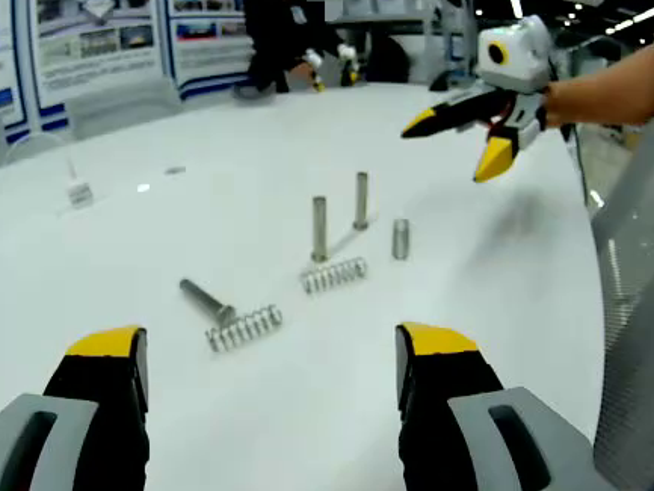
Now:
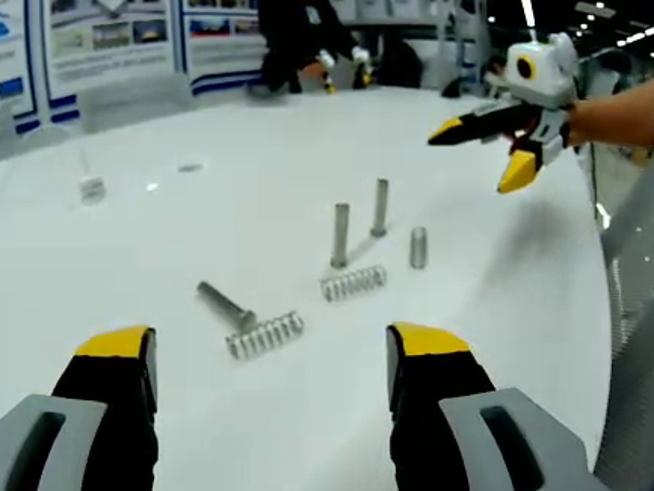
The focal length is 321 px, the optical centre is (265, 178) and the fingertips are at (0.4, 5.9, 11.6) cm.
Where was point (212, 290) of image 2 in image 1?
[193, 286]
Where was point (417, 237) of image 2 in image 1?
[399, 229]
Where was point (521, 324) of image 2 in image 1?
[507, 312]
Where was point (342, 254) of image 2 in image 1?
[322, 248]
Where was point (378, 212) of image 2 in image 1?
[359, 205]
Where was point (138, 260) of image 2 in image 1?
[124, 261]
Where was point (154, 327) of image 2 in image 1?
[145, 326]
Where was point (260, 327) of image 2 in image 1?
[239, 321]
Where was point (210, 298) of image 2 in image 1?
[192, 294]
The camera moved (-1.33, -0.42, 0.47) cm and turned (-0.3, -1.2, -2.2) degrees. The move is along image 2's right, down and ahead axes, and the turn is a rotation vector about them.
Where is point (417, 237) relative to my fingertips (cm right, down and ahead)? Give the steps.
In image 1: (399, 229)
Lens distortion: too large to triangulate
Depth by eye ≈ 27.6 cm
Right of the camera ≈ 14.4 cm
Down from the camera ≈ 5.6 cm
From the fingertips = (right, down, depth) − fingertips = (14.4, 5.6, 27.6) − (0.4, 5.9, 11.6) = (14.0, -0.3, 16.0) cm
Between the fingers? no
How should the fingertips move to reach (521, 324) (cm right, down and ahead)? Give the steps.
In image 1: (507, 312)
Lens distortion: too large to triangulate
Depth by eye ≈ 16.5 cm
Right of the camera ≈ 19.3 cm
Down from the camera ≈ 10.9 cm
From the fingertips = (right, down, depth) − fingertips = (19.3, 10.9, 16.5) − (0.4, 5.9, 11.6) = (18.9, 5.0, 4.9) cm
Between the fingers? no
